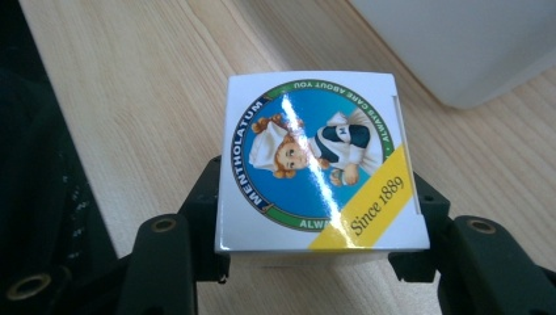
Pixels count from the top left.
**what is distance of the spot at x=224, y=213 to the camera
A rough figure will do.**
I'd estimate 0.06 m.

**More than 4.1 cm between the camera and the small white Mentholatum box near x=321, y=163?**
Yes

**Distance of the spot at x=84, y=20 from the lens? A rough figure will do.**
0.17 m.

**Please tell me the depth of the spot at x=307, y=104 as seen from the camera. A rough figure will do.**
I'd estimate 0.07 m.

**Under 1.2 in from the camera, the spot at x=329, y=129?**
No

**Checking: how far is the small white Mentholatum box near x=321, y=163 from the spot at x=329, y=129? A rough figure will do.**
About 0.01 m, straight-line.

